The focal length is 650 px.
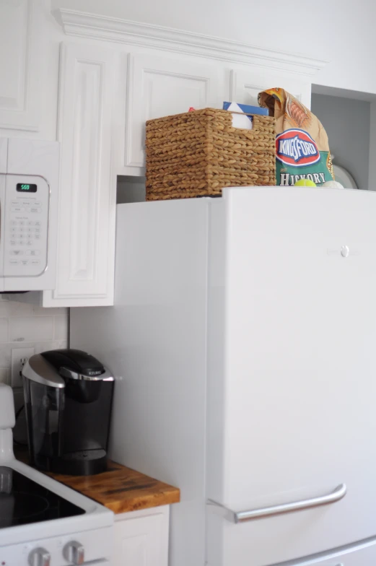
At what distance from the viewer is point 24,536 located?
1.42 meters

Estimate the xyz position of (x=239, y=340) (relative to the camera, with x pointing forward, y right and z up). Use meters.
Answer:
(1.57, 0.12, -0.14)

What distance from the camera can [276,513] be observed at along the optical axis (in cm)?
158

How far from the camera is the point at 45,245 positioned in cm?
174

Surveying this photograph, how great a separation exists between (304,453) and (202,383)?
323 millimetres

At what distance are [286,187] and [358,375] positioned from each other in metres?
0.55

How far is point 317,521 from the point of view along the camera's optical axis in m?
1.69

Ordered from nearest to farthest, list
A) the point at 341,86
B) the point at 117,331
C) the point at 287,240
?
1. the point at 287,240
2. the point at 117,331
3. the point at 341,86

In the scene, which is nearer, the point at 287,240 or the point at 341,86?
the point at 287,240

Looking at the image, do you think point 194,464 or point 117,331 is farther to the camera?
point 117,331

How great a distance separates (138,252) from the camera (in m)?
1.86

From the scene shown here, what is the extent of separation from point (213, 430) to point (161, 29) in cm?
117

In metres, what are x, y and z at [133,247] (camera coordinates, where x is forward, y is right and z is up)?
(1.88, -0.16, 0.10)

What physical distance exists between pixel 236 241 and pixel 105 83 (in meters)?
0.68

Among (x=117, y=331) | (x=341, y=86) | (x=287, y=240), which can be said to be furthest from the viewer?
(x=341, y=86)

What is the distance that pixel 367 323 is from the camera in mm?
1760

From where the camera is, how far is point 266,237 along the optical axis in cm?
160

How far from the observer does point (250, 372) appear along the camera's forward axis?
158 cm

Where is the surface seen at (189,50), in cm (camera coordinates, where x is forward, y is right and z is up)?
(202, 0, 72)

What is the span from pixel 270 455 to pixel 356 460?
29 cm

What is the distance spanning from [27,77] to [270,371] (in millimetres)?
1014

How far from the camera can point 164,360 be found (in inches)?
69.1

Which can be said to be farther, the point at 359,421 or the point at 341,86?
the point at 341,86
